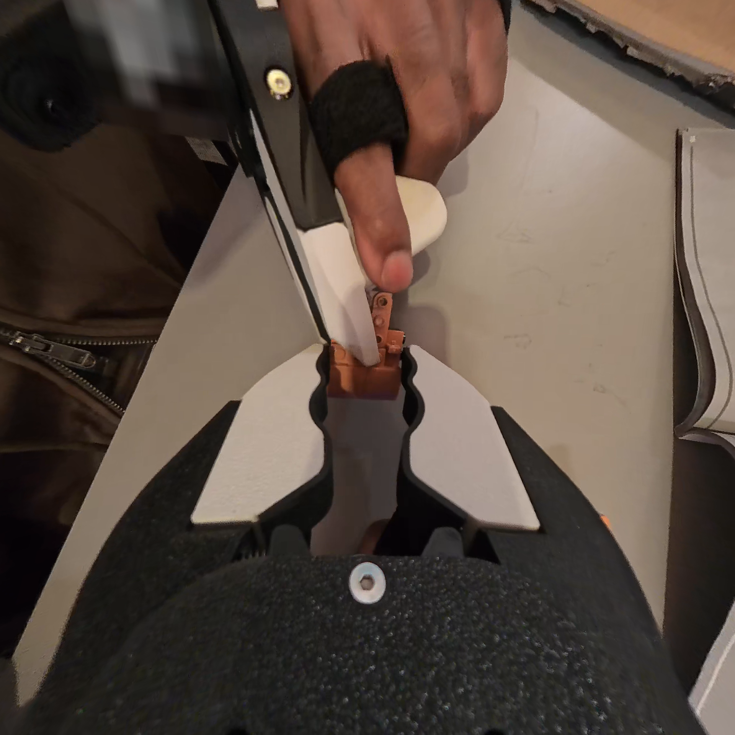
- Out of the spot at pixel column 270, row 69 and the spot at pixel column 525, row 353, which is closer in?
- the spot at pixel column 270, row 69
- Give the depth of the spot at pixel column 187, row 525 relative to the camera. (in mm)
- about 61mm
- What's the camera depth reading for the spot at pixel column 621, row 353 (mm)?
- about 175mm
